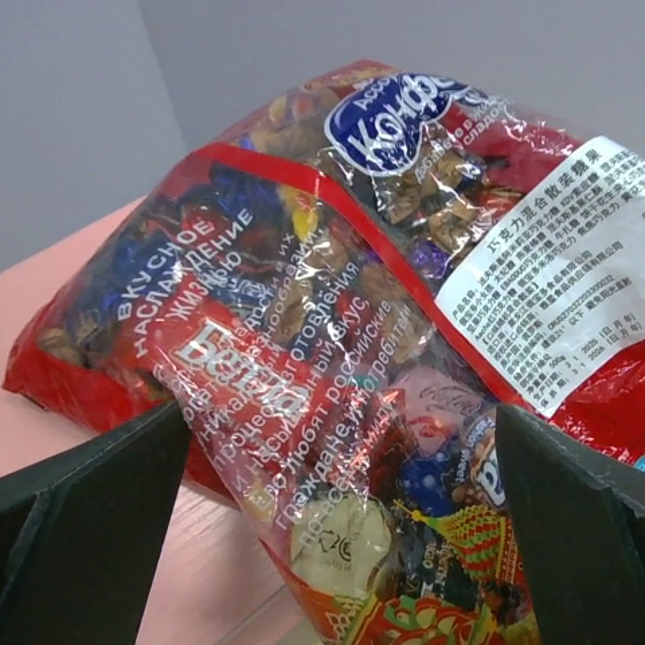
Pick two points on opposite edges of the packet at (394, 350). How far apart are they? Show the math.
Physical size ≈ 14.8 cm
Edges: (254, 527), (570, 129)
Apparent size = √((570 − 254)² + (527 − 129)²) = 508 px
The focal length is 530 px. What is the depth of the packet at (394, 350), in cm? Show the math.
Depth = focal length × physical size / apparent size = 530 × 14.8 / 508 = 15.4 cm
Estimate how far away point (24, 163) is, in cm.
39.3
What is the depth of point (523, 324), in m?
0.170
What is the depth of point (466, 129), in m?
0.165
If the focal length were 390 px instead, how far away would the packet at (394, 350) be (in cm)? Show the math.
Depth = focal length × physical size / apparent size = 390 × 14.8 / 508 = 11.4 cm
